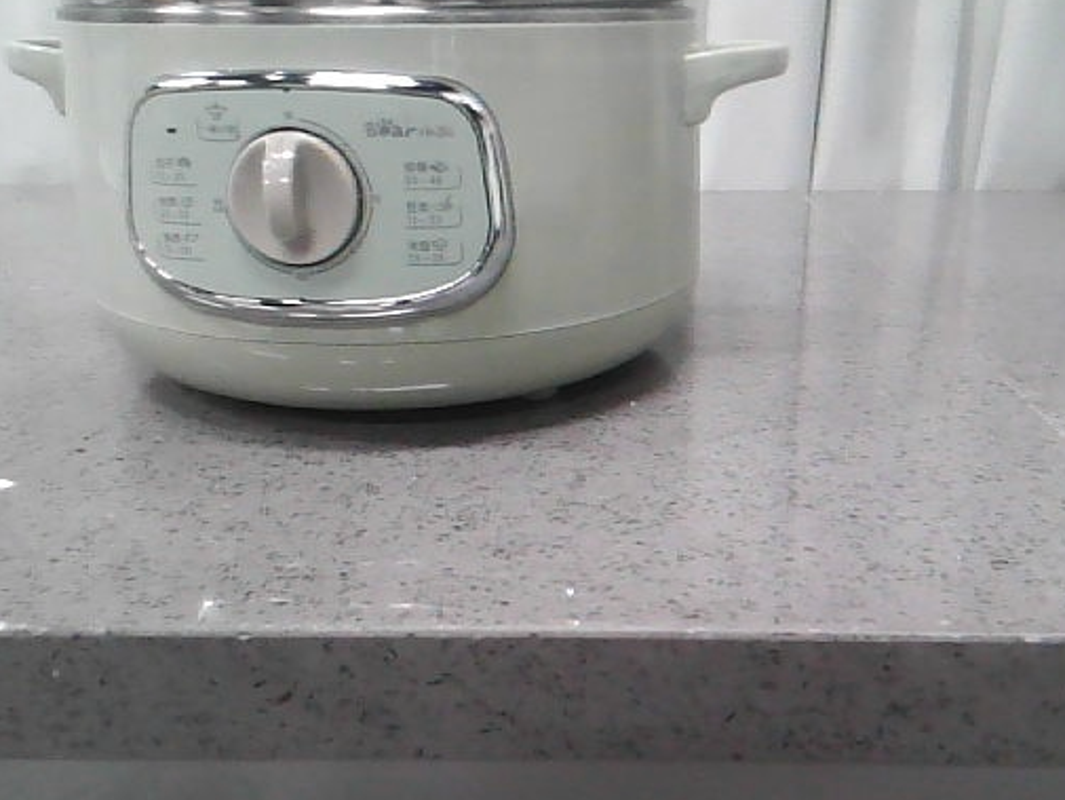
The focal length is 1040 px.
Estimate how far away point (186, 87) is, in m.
0.311
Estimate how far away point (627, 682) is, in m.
0.256
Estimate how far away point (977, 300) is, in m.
0.859
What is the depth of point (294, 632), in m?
0.253
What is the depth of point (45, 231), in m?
0.855
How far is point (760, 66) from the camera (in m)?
0.381
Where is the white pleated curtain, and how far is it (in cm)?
(886, 81), 81.1 cm
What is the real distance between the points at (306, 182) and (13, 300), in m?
0.691
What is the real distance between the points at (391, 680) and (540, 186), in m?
0.164
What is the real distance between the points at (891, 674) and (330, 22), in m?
0.239
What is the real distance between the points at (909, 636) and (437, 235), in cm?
17.8
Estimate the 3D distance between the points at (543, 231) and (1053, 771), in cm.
22.2
